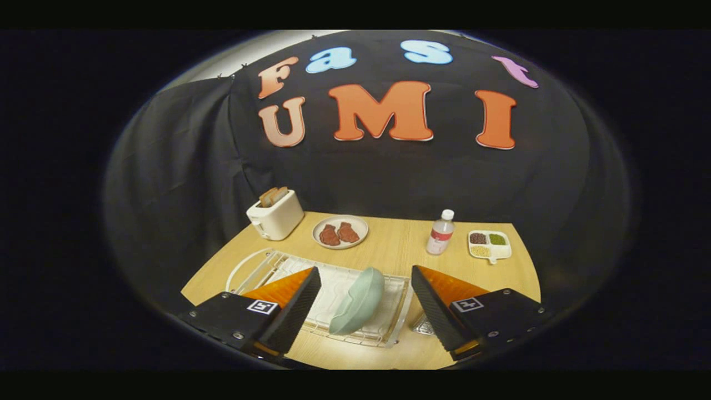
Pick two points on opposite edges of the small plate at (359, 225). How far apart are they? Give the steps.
Physical size: about 19.0 cm
Edges: (312, 232), (367, 232)
Size in the image = 367 - 312 = 55 px
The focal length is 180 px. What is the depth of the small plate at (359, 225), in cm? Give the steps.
Distance from the camera = focal length * physical size / size in the image = 180 * 19.0 / 55 = 62.2 cm
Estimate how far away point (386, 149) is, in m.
0.58
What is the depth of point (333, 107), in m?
0.55
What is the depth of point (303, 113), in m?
0.58
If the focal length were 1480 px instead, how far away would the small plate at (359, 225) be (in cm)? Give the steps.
Distance from the camera = focal length * physical size / size in the image = 1480 * 19.0 / 55 = 511.3 cm
